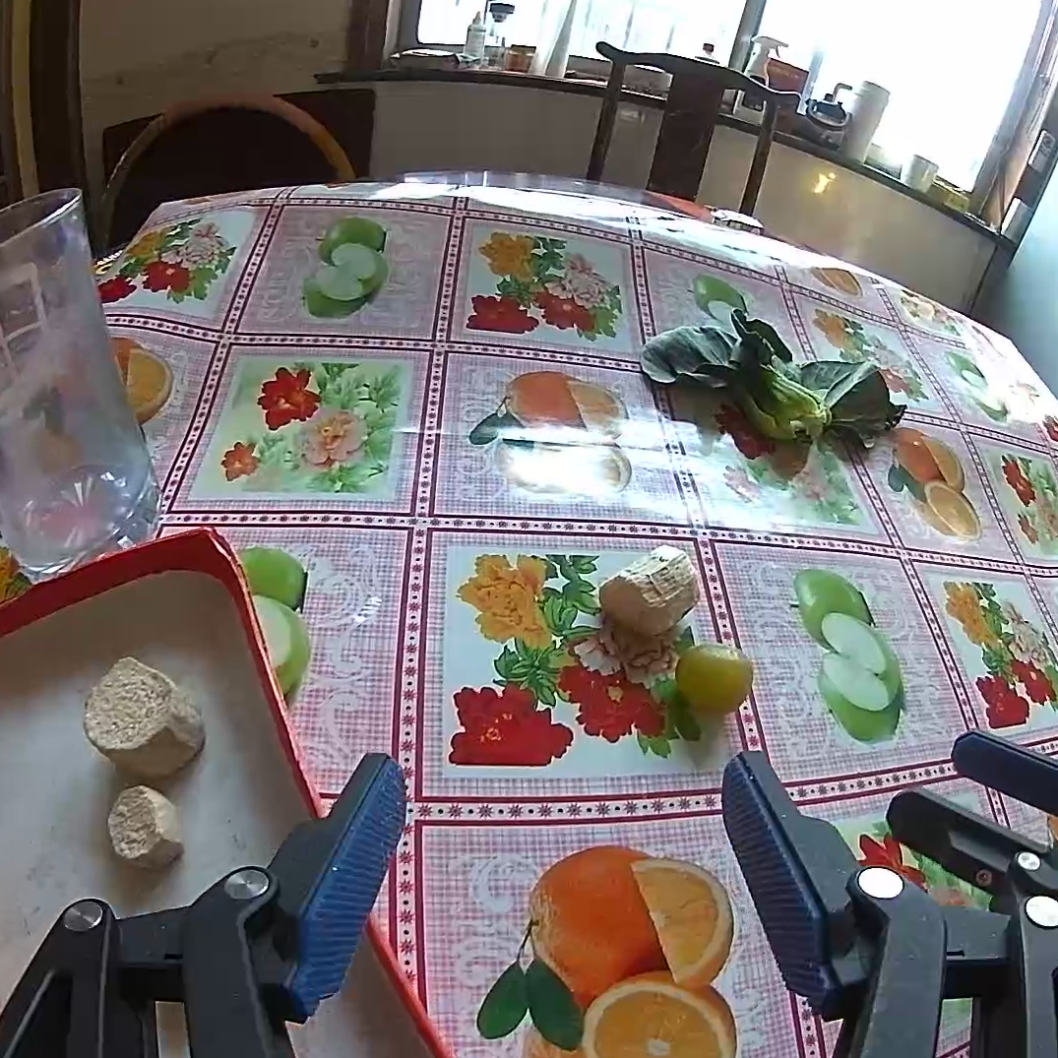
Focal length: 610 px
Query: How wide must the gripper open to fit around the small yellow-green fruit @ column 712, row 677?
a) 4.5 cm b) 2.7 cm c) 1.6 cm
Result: b)
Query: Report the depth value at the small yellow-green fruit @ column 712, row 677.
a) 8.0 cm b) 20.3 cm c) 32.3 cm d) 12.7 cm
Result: b)
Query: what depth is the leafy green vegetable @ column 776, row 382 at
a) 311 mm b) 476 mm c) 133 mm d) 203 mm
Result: a)
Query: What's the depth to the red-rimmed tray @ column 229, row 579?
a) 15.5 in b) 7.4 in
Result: b)
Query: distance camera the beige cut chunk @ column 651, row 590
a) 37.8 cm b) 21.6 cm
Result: b)
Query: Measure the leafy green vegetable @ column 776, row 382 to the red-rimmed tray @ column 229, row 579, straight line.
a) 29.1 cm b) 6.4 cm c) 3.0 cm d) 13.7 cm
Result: a)
